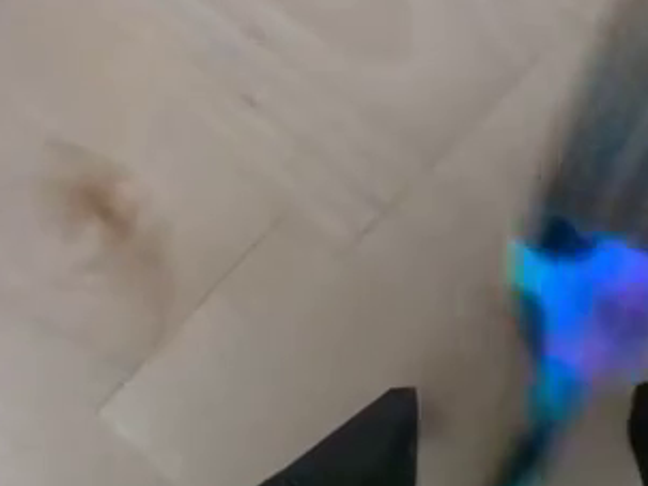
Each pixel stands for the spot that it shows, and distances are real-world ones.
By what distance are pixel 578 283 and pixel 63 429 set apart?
82 millimetres

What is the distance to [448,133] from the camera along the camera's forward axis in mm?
98

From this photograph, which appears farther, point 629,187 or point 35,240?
point 35,240

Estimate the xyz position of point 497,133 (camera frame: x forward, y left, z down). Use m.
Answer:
(0.096, -0.025, -0.015)

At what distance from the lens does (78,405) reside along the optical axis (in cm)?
11.3

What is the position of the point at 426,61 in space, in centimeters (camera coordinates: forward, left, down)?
(9.8, -1.5, -2.5)

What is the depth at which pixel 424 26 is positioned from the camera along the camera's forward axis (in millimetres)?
98

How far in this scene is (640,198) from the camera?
0.09m

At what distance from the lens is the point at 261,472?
10.7 cm

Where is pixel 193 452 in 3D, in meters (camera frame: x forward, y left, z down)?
(0.109, 0.019, 0.032)

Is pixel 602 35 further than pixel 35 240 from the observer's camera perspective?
No

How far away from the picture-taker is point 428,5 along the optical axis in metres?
0.10

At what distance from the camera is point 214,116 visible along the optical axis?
106 millimetres

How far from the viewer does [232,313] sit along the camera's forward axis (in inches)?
4.20

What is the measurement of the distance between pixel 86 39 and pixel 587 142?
7.3 centimetres

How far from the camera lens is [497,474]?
0.10 m

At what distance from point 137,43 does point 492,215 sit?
5.7 centimetres

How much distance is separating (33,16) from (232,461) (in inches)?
2.81

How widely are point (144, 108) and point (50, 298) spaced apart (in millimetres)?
32

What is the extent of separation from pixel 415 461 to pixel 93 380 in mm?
52
